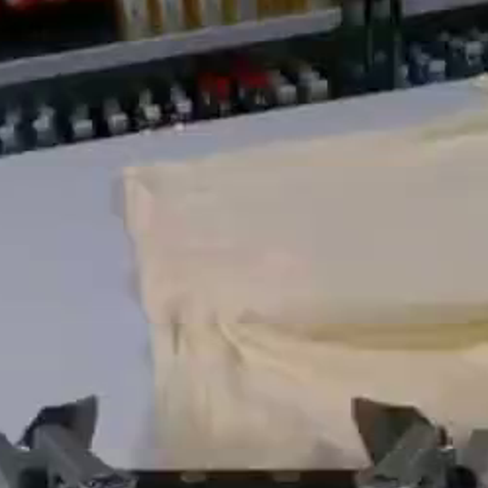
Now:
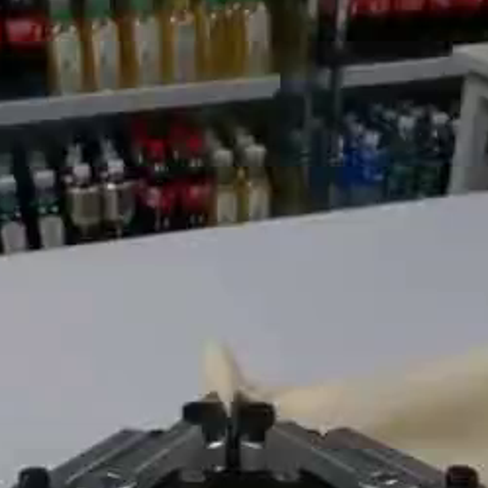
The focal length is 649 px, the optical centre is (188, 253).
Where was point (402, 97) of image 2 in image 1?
[470, 24]
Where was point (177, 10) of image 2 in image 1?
out of view
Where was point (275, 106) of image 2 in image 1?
[337, 40]
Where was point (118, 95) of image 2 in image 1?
[184, 37]
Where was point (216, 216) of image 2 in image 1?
hidden
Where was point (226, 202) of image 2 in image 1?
hidden
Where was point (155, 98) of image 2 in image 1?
[220, 39]
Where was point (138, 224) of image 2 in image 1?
hidden
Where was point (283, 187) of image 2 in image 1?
hidden
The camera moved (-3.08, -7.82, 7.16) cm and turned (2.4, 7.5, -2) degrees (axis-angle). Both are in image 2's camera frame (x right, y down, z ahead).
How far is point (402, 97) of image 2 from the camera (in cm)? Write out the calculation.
Match in image 1: (470, 24)
Lens distortion: small
With the camera's turn undone = (470, 24) rotated by (-2.4, -7.5, 2) degrees = (378, 72)
Disparity in y = 72 - 97 = -25 px
Pixels from centre = 72 - 253 = -181 px
Depth = (focal length · move down - pixels from centre · move ahead) / disparity = (649 · (-7.82) - (-181) · 7.16) / (-25) = (-5075.18 - (-1295.96)) / (-25) = -3779.22 / (-25) = 151.2 cm
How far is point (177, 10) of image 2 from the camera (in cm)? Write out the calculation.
Match in image 1: out of view, so can't triangulate
Estimated depth ≈ 117.8 cm
